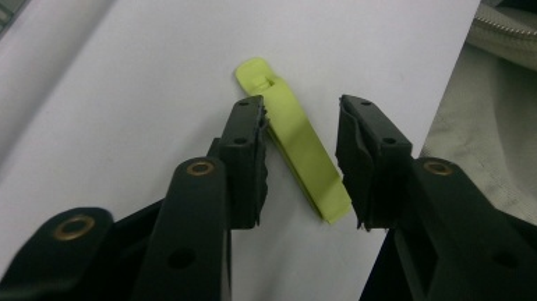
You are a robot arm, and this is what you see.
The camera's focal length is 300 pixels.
Prompt: I'm about to grab the yellow-green plastic lever near <297, 151>. How wide is it?
[1] 0.6 in [2] 1.2 in [3] 2.5 in [4] 5.3 in
Response: [1]

Prompt: how far is it the yellow-green plastic lever near <297, 151> to the white table near <126, 71>
[1] 5.7 in [2] 12.3 in [3] 2.6 in [4] 1.2 in
Response: [3]

Prompt: Let me know the length of the yellow-green plastic lever near <297, 151>.
[1] 1.0 in [2] 0.6 in [3] 2.7 in [4] 1.6 in
Response: [3]

Prompt: Please report the distance between the lens and the yellow-green plastic lever near <297, 151>.
[1] 3.0 in [2] 4.4 in
Response: [2]

